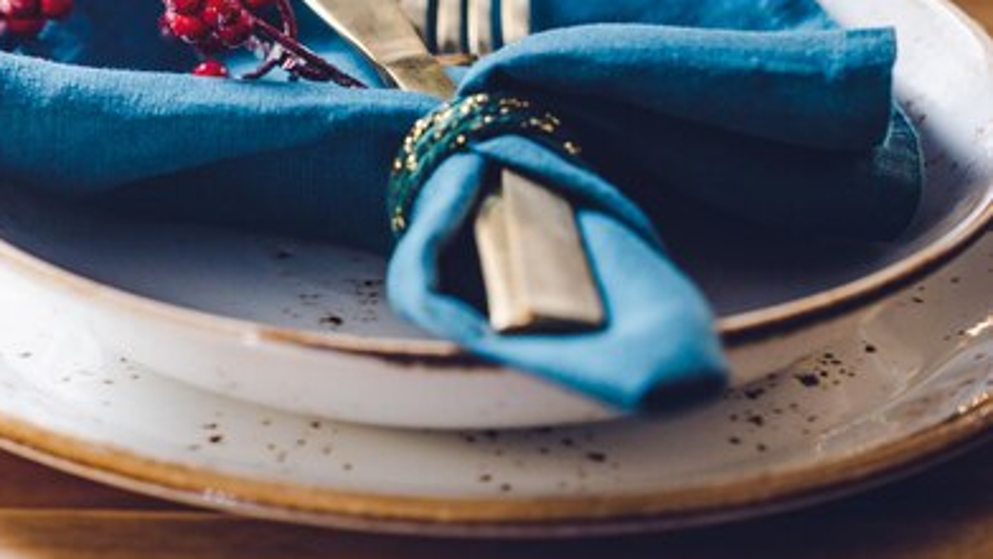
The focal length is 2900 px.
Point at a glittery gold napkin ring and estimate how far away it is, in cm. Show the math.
Position in the image: (460, 138)
Endpoints: (387, 184), (542, 107)
Size in the image = sqrt((542 - 387)**2 + (184 - 107)**2) = 173 px
Actual size ~ 3.5 cm
Distance from the camera = focal length * actual size / size in the image = 2900 * 3.5 / 173 = 58.7 cm
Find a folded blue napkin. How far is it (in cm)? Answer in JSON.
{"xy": [608, 62], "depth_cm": 59.9}
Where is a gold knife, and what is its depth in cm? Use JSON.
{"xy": [392, 41], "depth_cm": 65.7}
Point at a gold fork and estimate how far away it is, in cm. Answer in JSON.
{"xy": [519, 202], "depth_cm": 56.6}
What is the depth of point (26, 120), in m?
0.610
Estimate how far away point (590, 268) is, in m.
0.549
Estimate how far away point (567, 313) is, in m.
0.530
